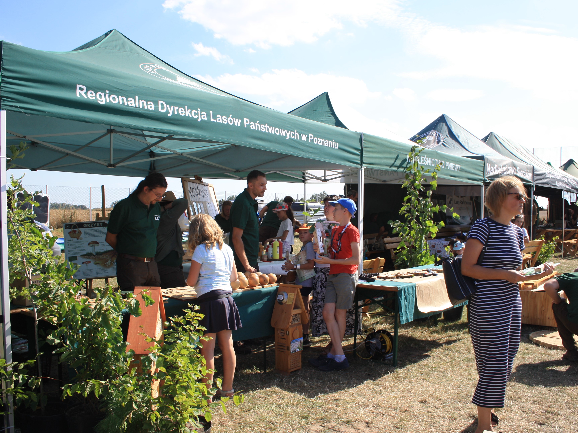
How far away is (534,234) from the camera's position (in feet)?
51.2

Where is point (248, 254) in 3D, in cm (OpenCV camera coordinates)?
(-41, 39, 445)

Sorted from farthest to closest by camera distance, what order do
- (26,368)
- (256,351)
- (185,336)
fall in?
(256,351)
(26,368)
(185,336)

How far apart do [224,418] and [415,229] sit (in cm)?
425

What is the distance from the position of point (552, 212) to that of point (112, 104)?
2222 cm

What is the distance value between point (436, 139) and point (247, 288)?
286 inches

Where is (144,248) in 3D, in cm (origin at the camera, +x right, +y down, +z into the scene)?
(-126, 28, 381)

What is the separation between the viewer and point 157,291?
2974 millimetres

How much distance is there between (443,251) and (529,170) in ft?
15.4

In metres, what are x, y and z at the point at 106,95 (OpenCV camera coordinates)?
(-1.18, -0.79, 2.82)

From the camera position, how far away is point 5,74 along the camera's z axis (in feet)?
7.75

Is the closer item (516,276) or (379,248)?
(516,276)

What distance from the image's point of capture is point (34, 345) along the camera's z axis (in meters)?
2.95

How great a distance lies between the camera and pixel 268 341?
524cm

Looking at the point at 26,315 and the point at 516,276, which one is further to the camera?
the point at 26,315

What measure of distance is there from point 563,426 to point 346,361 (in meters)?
1.81

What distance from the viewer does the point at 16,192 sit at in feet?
8.18

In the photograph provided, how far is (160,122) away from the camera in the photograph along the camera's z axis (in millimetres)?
3128

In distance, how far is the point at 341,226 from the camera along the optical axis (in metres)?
4.20

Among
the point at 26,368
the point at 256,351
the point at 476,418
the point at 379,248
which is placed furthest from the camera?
the point at 379,248

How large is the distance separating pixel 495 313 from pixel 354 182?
5.36m

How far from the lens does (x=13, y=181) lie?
247cm
